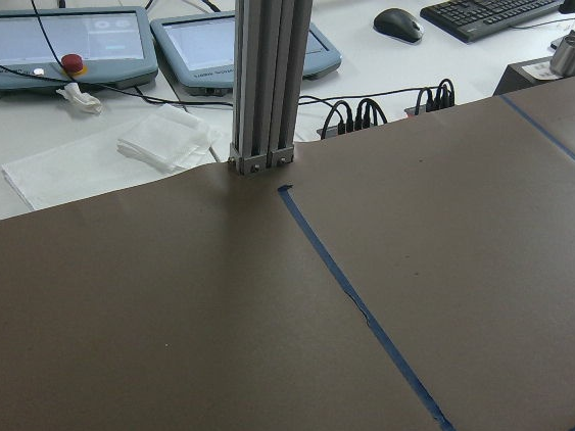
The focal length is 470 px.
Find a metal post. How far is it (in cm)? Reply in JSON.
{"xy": [272, 81], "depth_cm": 44.6}
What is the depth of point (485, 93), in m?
0.899
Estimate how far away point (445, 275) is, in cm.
47.8
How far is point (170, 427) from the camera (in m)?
0.350
